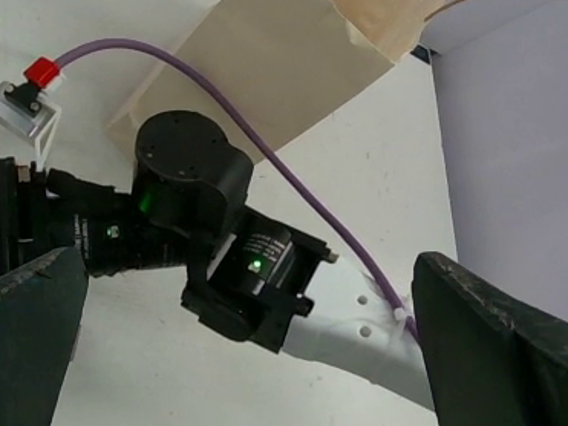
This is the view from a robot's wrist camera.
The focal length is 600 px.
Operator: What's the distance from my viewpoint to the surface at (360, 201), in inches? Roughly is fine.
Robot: Depth: 34 inches.
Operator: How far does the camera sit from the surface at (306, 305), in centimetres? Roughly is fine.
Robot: I'd estimate 39 centimetres.
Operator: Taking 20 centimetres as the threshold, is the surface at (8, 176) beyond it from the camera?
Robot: yep
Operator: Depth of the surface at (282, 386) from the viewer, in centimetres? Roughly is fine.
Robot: About 67 centimetres from the camera.
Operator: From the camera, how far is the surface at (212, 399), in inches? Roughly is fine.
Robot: Its depth is about 24 inches.
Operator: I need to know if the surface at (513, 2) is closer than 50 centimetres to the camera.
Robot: nope
